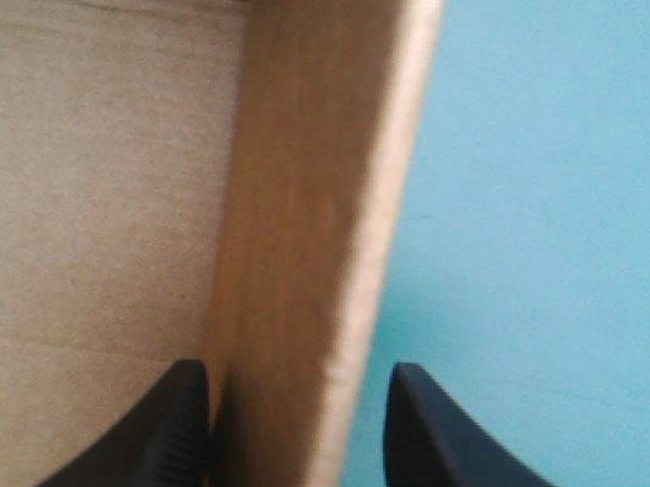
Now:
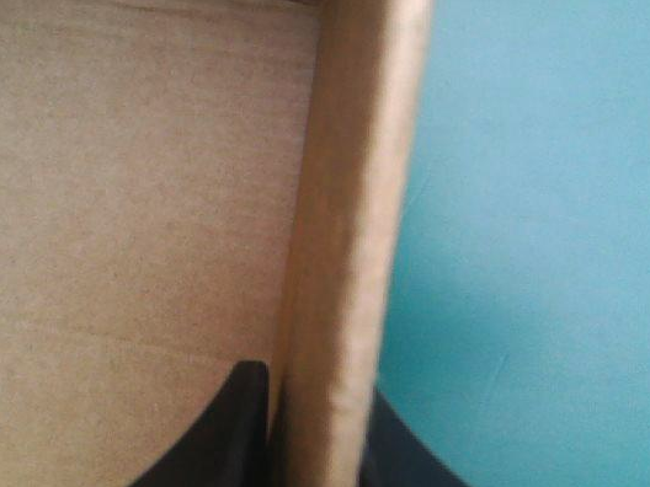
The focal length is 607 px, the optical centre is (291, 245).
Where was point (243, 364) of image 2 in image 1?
on the gripper
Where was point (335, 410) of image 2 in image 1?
moved
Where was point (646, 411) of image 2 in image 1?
hidden
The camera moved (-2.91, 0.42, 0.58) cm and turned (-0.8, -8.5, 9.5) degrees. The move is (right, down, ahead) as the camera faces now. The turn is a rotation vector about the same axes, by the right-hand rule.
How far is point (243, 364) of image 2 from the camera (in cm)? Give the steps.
In image 1: it moves with the camera, so can't triangulate
Estimated depth ≈ 11.5 cm
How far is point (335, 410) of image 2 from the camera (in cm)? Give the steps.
In image 1: it moved, so can't triangulate
Estimated depth ≈ 7.0 cm
